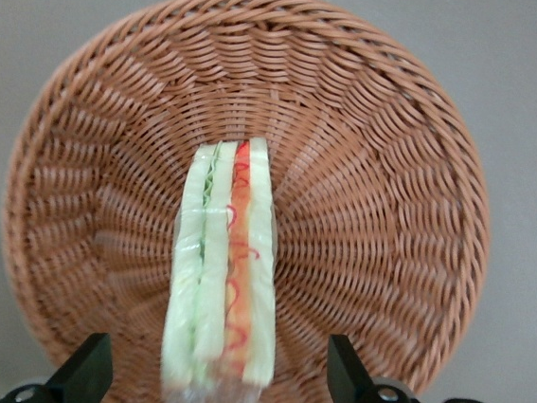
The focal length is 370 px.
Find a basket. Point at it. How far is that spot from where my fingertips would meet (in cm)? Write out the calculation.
Where the fingertips would meet: pixel (222, 339), depth ≈ 16.3 cm
Basket: pixel (399, 179), depth ≈ 24.0 cm
Forward = object depth − fingertip depth = 24.0 − 16.3 = 7.7 cm
Right of the fingertips ≈ 11.0 cm
Down from the fingertips ≈ -8.0 cm
Distance = √(forward² + right² + down²) = √(7.7² + 11.0² + (-8.0)²) = 15.6 cm
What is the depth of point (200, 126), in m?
0.251
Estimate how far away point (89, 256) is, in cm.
27.2
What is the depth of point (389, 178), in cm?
24.8
